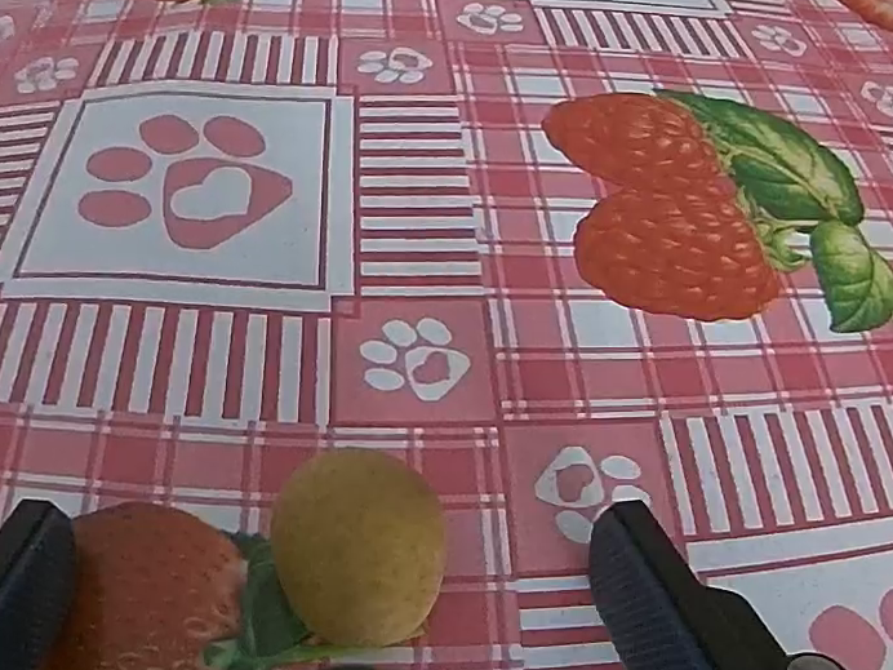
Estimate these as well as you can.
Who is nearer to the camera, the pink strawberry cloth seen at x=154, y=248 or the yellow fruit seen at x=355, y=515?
The yellow fruit.
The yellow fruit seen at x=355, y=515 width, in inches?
1.0 in.
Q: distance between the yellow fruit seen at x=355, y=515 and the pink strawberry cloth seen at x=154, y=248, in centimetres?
8.1 cm.
